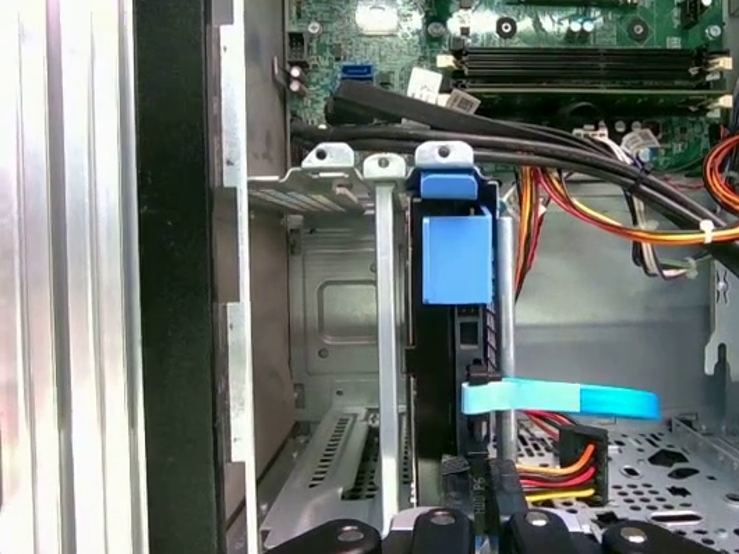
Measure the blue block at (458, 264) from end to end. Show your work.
Physical size ≈ 2.6 cm
Edges: (458, 216), (458, 303)
Apparent size = 303 - 216 = 87 px
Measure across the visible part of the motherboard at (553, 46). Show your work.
Physical size ≈ 24.1 cm
Edges: (287, 46), (722, 46)
Apparent size = 722 - 287 = 435 px
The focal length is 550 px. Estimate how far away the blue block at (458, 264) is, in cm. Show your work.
Depth = focal length · physical size / apparent size = 550 · 2.6 / 87 = 16.4 cm
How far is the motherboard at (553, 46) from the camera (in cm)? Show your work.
Depth = focal length · physical size / apparent size = 550 · 24.1 / 435 = 30.5 cm
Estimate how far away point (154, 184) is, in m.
0.143
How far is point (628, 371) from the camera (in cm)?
32.7
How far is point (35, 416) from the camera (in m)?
0.311
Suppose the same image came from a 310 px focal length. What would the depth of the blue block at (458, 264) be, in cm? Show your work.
Depth = focal length · physical size / apparent size = 310 · 2.6 / 87 = 9.3 cm
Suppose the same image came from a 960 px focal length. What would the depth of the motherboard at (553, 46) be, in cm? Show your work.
Depth = focal length · physical size / apparent size = 960 · 24.1 / 435 = 53.2 cm
